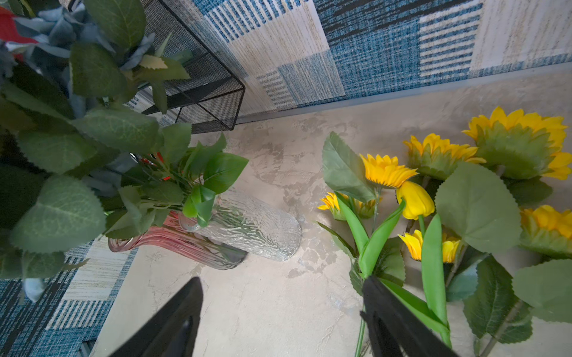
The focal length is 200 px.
* **lateral correction for the sunflower at (436, 156):** right
* **the sunflower at (436, 156) forward separation from fingertips along the approach axis (m):** 0.179
